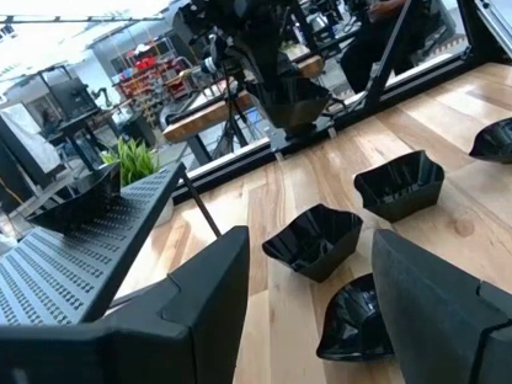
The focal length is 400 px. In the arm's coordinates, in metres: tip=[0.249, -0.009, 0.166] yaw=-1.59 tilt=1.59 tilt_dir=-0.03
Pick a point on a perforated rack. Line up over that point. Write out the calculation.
Perforated rack: pixel (51, 284)
Where the gripper would land: below the image
Gap right in the image ≈ -0.240 m
Gap up in the image ≈ 0.182 m
Image right, in the arm's axes = (cos(yaw), sin(yaw)) = (cos(-1.59), sin(-1.59)) = (-0.019, -1.000)
Image up, in the arm's axes = (-sin(yaw), cos(yaw)) = (1.000, -0.019)
Move = gap right × image right + gap up × image up = -0.240 × (-0.019, -1.000) + 0.182 × (1.000, -0.019) = (0.187, 0.237) m
New position = tip + move = (0.249, -0.009) + (0.187, 0.237) = (0.436, 0.228) m
Length of the move = √(0.187² + 0.237²) = 0.302 m
Lined up before the move (within 0.02 m)? 0.302 ≥ 0.02, so no
